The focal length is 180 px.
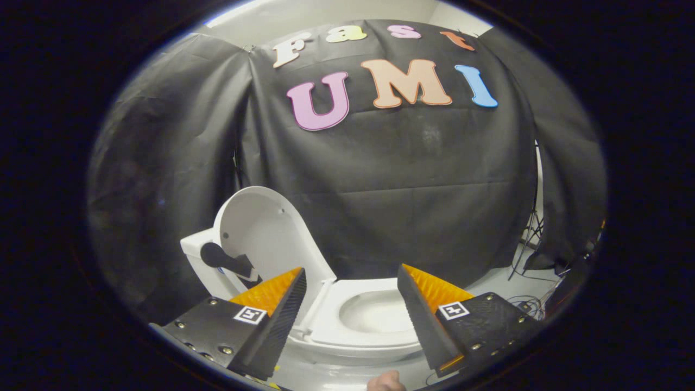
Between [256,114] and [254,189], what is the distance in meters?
0.595

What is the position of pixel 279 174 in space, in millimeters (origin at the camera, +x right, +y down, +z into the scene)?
(-330, -147, 756)

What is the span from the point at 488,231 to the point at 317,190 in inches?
31.06

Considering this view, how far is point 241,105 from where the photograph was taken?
60.4cm

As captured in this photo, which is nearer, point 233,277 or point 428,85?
point 233,277

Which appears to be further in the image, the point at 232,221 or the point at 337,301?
the point at 337,301

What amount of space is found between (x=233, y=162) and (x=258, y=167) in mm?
123

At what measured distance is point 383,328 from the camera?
0.376m

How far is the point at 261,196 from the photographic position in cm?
40.6

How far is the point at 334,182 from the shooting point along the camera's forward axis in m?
0.724

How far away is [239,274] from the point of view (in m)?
0.247

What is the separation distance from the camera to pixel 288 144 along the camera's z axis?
2.390 ft

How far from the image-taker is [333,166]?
712 millimetres

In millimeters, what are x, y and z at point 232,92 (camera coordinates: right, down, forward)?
(-577, -608, 539)

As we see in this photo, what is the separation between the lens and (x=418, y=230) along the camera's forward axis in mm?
690

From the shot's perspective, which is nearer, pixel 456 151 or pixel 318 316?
pixel 318 316

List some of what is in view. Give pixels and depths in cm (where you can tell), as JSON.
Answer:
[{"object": "toilet lid", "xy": [266, 233], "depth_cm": 40.6}, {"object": "tank", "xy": [197, 256]}, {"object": "small square printed marker", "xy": [250, 314], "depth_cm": 6.1}, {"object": "black cloth wall", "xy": [380, 180], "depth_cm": 68.5}]

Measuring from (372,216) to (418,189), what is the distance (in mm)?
223
